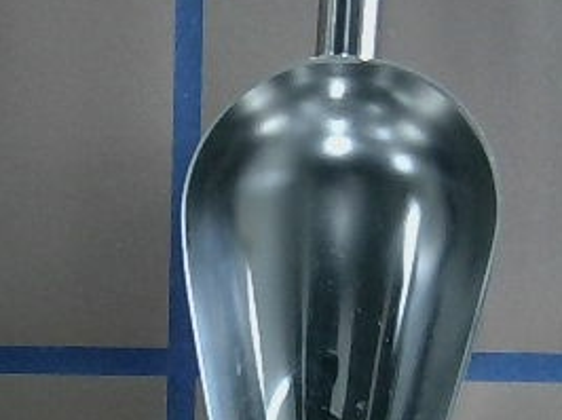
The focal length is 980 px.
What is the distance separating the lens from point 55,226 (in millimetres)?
344

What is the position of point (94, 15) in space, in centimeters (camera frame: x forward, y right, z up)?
(35.5, -6.7, 7.0)

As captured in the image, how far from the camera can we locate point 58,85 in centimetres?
35.1

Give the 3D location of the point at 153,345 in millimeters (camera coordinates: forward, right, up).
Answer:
(338, -45, -47)

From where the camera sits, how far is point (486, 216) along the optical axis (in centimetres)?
30.3

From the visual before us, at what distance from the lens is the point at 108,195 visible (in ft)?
1.134

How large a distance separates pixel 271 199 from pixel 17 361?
110mm

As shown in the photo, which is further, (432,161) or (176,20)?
(176,20)

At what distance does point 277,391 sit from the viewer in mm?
311

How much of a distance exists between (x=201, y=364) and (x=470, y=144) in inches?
4.18

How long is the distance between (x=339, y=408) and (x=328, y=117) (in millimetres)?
92

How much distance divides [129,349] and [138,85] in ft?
0.309

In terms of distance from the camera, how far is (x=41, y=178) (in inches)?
13.64

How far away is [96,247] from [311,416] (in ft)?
0.320

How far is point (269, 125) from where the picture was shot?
0.998 feet

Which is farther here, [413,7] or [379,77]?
[413,7]

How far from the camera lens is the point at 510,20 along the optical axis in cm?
35.5

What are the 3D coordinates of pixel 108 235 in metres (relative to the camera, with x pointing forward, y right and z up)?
(0.344, -0.061, -0.009)

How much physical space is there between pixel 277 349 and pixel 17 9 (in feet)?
0.514

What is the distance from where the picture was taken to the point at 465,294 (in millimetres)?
306

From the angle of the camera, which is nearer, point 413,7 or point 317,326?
point 317,326
